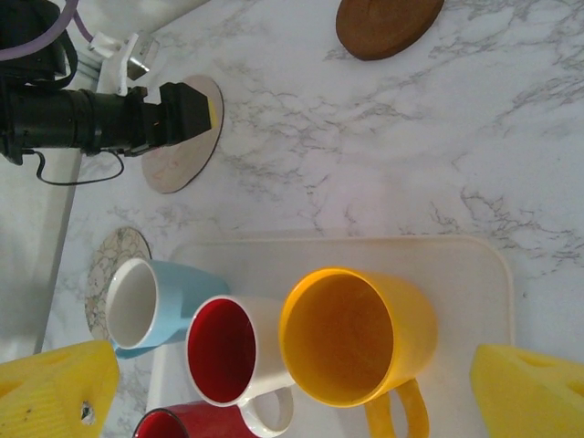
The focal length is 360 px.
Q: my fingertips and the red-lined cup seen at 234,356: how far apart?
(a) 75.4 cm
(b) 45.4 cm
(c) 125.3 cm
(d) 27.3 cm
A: (d) 27.3 cm
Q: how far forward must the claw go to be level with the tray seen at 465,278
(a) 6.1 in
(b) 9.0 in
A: (a) 6.1 in
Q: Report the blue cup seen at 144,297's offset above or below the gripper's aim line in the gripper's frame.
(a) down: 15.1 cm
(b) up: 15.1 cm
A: (a) down: 15.1 cm
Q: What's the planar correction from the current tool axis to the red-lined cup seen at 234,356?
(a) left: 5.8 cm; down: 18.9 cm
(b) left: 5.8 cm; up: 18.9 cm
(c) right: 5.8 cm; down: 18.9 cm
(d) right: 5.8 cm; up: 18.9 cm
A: (a) left: 5.8 cm; down: 18.9 cm
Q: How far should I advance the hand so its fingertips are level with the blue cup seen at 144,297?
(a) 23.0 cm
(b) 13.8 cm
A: (a) 23.0 cm
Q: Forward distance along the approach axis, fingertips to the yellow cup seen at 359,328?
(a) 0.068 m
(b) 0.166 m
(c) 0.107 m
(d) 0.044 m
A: (b) 0.166 m
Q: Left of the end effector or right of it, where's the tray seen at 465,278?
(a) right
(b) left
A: (a) right
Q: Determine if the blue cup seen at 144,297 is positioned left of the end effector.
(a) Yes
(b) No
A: (a) Yes
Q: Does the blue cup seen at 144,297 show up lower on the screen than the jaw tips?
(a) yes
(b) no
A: (b) no
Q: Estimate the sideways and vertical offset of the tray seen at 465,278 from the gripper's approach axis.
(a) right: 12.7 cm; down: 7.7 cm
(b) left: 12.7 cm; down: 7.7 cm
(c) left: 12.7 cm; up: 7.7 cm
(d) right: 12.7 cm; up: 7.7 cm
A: (a) right: 12.7 cm; down: 7.7 cm
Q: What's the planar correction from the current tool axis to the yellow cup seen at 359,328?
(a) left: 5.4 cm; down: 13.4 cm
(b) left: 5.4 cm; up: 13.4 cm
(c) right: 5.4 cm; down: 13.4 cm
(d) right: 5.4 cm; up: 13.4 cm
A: (c) right: 5.4 cm; down: 13.4 cm
